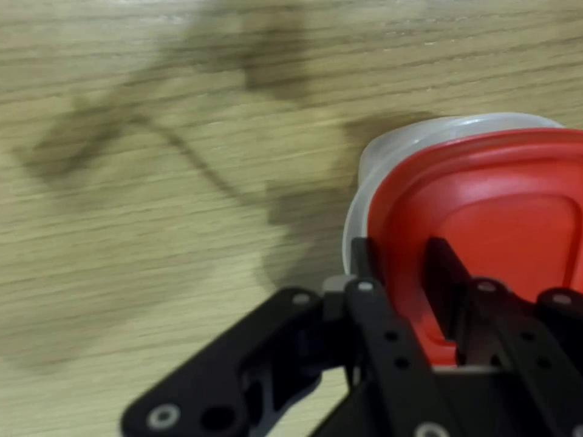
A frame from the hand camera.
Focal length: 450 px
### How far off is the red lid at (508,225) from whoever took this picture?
16.9 centimetres

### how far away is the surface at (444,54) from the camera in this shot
22.8 centimetres

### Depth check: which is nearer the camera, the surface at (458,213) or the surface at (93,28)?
the surface at (458,213)

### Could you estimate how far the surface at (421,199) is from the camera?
15.8 centimetres

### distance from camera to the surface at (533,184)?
15.7 centimetres

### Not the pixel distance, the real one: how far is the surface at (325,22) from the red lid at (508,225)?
12.7 centimetres

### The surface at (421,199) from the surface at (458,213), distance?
1.6 centimetres

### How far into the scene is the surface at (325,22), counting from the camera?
21.5 centimetres

